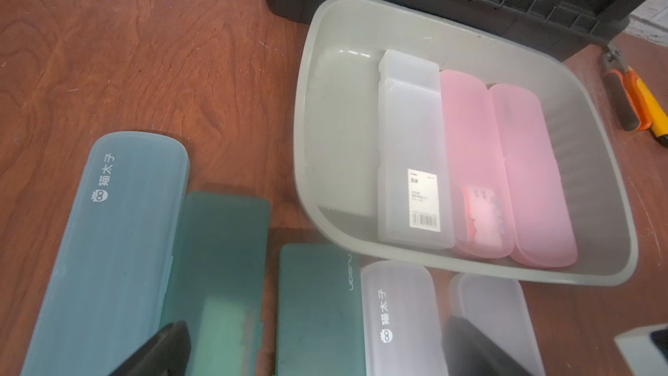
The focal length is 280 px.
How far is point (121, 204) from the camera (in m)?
0.215
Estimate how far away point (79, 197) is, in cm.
21.1
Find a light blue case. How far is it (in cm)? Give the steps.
Location: (99, 317)
Opposite edges: (55, 264), (163, 297)
Apparent size = √((163 − 55)² + (297 − 264)²) = 113 px
True size ≈ 7.7 cm
Depth = focal length × true size ÷ apparent size = 280 × 7.7 ÷ 113 = 19.1 cm
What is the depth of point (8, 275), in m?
0.199
